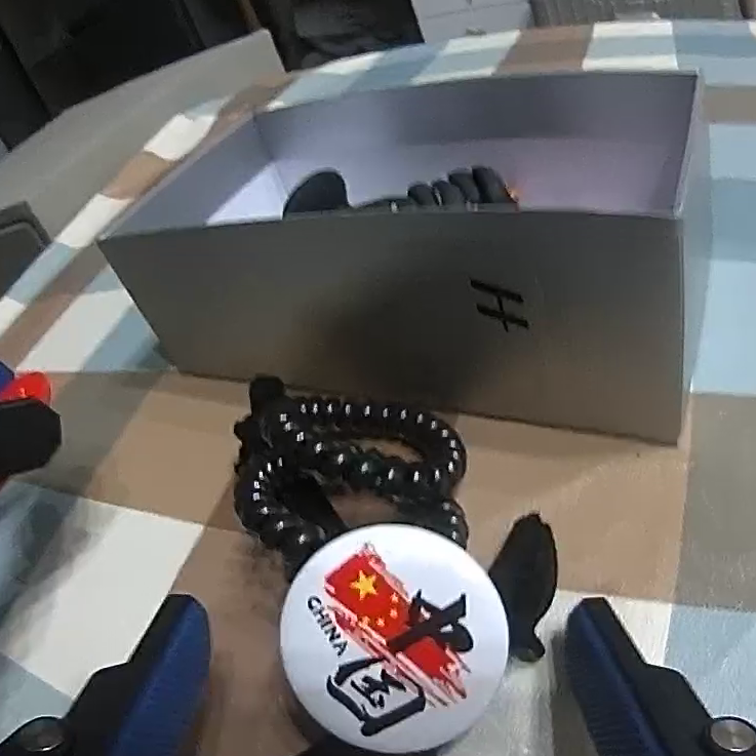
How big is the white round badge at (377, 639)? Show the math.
True size: about 4.1 cm
Endpoints: (281, 639), (507, 639)
Size in pixels = 507 - 281 = 226 px
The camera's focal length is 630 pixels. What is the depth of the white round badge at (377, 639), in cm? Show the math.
Depth = focal length * true size / size in pixels = 630 * 4.1 / 226 = 11.4 cm
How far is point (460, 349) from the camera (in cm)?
15.6
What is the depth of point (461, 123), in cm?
20.4
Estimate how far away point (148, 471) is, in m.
0.20
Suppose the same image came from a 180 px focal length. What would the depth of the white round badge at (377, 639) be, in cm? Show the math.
Depth = focal length * true size / size in pixels = 180 * 4.1 / 226 = 3.3 cm
